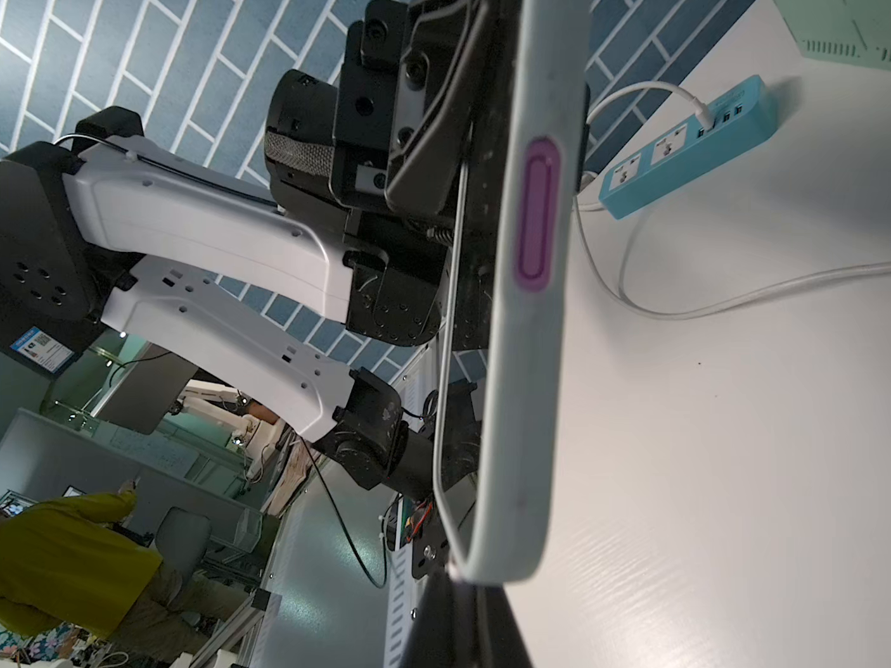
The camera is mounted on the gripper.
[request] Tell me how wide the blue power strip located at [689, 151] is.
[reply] ~5.2 centimetres
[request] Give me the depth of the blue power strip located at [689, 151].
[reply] ~38.2 centimetres
